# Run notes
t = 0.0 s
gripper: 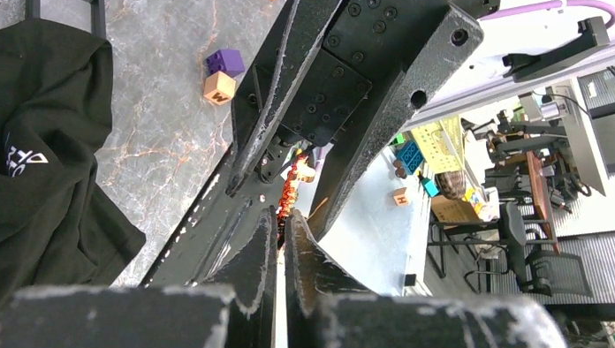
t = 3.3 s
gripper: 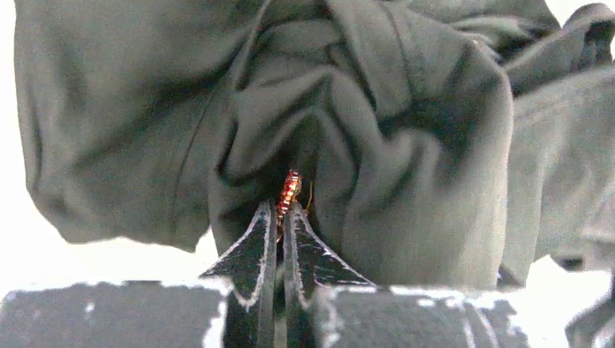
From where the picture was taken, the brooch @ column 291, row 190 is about 14 cm away.
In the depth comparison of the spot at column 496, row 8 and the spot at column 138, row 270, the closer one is the spot at column 138, row 270.
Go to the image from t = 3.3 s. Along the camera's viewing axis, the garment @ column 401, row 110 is 15 cm out.
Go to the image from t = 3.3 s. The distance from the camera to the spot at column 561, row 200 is 20 cm.
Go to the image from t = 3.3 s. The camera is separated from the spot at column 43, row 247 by 14 cm.
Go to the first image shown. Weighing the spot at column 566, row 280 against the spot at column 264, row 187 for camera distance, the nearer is the spot at column 264, row 187.
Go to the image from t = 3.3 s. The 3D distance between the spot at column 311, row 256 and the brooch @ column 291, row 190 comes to 5 cm.
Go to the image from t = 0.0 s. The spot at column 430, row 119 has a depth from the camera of 81 cm.
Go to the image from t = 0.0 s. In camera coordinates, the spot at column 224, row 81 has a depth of 50 cm.
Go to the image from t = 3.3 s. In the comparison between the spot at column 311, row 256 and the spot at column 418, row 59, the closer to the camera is the spot at column 311, row 256.
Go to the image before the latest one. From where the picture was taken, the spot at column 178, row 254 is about 42 cm away.
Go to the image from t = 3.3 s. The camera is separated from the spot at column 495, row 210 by 15 cm.
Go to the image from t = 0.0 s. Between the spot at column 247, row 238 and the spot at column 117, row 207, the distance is 18 cm.
